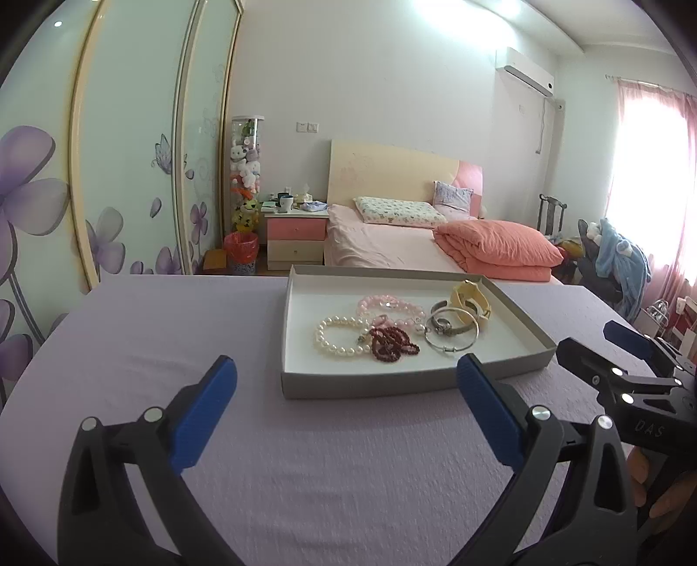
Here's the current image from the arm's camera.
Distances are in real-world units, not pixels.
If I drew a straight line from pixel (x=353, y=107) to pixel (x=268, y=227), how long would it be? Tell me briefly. Close to 3.9 ft.
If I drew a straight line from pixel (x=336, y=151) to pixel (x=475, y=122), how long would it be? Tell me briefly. Close to 4.7 ft.
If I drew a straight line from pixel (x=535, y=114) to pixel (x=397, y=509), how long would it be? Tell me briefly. Close to 11.6 ft.
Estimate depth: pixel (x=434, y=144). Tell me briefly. Around 6.9 ft.
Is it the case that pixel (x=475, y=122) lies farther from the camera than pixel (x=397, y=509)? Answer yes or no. Yes
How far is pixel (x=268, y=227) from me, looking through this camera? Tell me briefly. It's 6.1 ft away.
